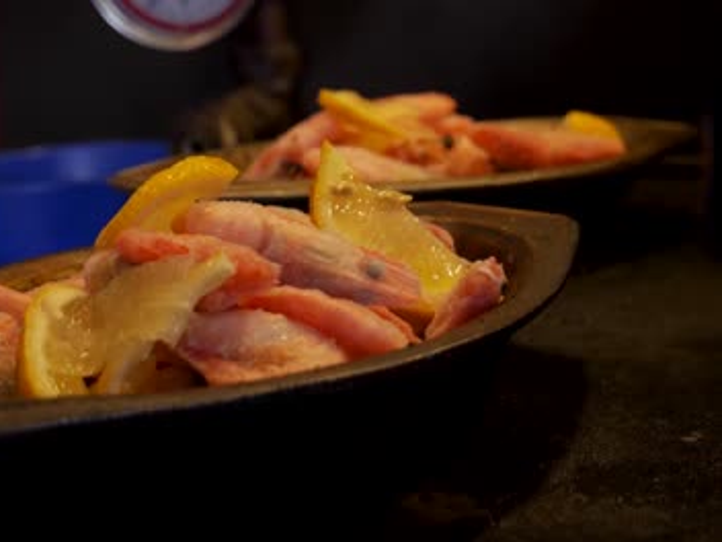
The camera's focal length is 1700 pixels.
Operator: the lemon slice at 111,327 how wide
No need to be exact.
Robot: 0.03 metres
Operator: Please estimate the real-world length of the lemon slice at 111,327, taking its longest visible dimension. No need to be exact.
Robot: 0.07 metres
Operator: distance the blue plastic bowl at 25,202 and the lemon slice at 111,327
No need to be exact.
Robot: 0.44 metres
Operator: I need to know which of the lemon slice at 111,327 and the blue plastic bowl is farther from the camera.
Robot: The blue plastic bowl
